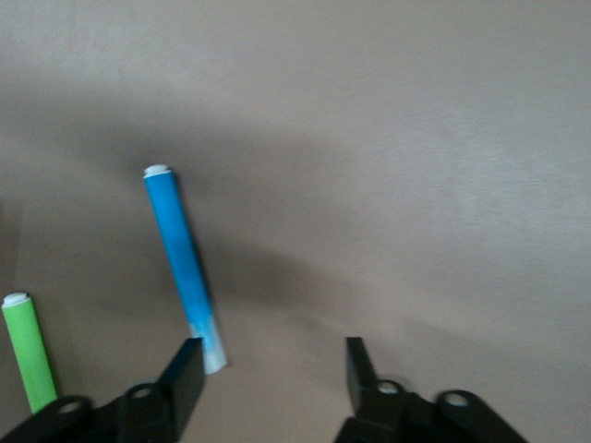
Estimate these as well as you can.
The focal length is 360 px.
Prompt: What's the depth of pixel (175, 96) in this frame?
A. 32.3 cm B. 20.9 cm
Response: B.

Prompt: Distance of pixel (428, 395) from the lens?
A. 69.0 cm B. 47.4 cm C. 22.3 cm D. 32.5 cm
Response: C.

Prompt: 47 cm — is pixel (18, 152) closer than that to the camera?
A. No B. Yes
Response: B.

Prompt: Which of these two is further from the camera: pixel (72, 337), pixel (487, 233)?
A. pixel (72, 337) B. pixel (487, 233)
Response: A.

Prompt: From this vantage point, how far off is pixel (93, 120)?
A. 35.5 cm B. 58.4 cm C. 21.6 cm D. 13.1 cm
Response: C.

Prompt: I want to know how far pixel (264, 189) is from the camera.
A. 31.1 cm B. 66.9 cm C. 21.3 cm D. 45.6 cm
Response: C.

